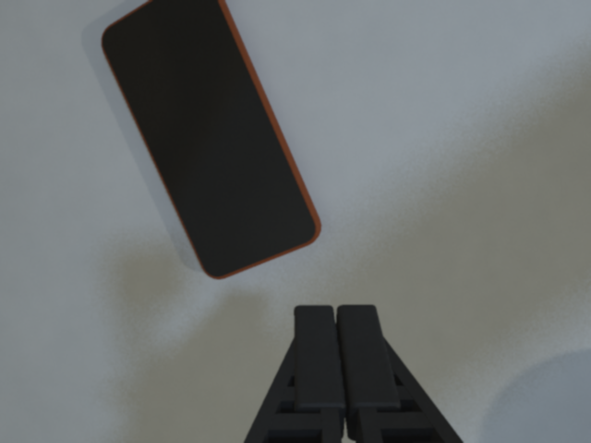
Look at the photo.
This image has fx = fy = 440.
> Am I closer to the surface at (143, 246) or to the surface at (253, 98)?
The surface at (253, 98).
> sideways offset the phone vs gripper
5.1 cm left.
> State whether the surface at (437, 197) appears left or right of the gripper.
Right.
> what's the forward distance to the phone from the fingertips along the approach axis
Approx. 13.3 cm.
